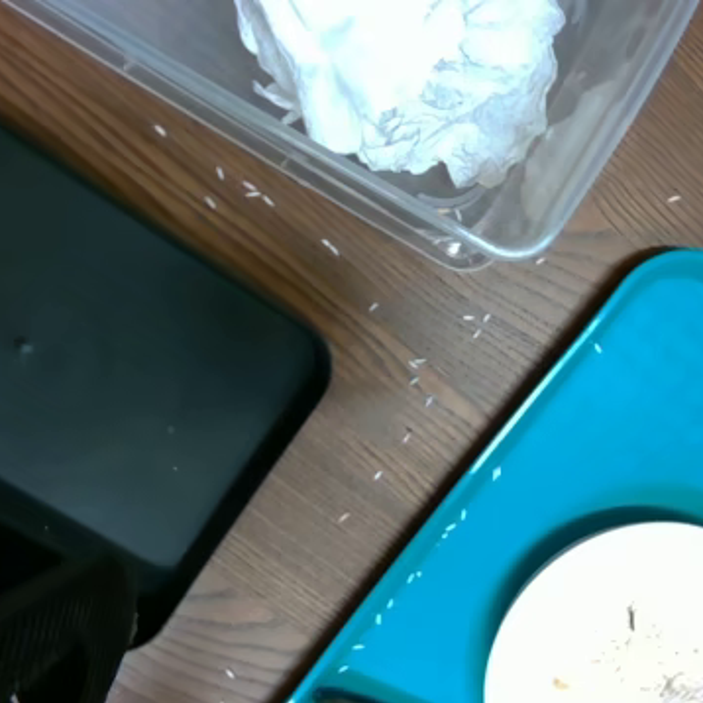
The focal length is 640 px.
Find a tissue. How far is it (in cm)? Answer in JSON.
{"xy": [413, 79], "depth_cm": 29.7}
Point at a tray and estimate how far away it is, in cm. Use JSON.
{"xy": [698, 421], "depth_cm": 36.7}
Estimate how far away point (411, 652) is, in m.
0.36
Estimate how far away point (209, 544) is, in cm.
33.3
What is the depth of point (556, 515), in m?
0.36
